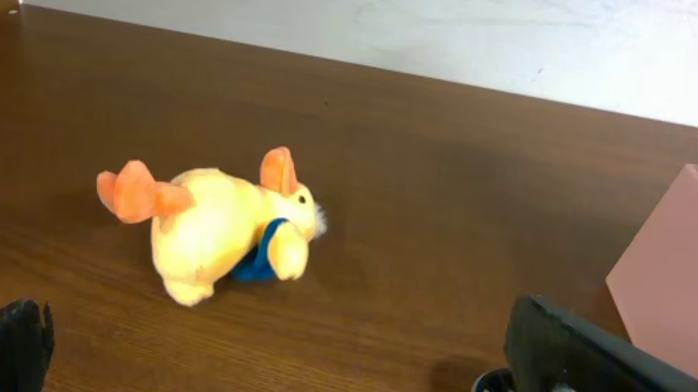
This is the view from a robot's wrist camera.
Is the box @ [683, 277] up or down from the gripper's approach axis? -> down
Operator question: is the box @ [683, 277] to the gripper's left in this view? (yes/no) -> no
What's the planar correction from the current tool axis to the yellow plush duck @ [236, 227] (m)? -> 0.027 to the left and 0.090 down
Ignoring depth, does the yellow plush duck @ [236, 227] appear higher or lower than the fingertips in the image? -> higher
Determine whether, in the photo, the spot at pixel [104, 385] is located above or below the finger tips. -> below
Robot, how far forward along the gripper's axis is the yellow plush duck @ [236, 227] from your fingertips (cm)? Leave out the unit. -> 16.1
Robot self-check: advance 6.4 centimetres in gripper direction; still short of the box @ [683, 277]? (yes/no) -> yes
